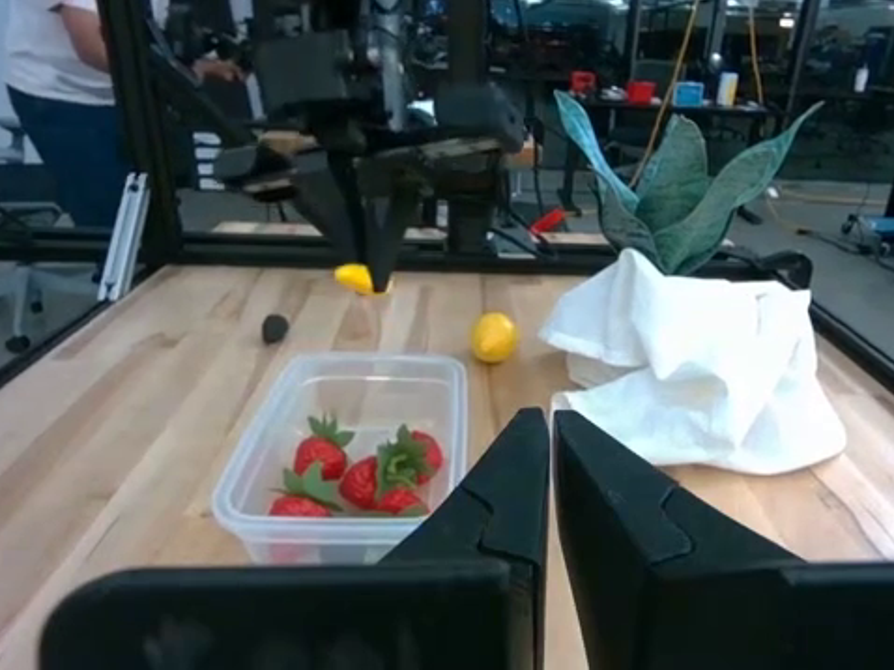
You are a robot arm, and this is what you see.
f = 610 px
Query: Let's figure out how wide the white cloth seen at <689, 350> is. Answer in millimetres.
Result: 132 mm
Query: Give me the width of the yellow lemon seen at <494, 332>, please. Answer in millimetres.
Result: 40 mm
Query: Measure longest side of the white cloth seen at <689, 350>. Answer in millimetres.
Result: 212 mm
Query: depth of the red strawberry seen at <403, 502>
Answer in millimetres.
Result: 328 mm
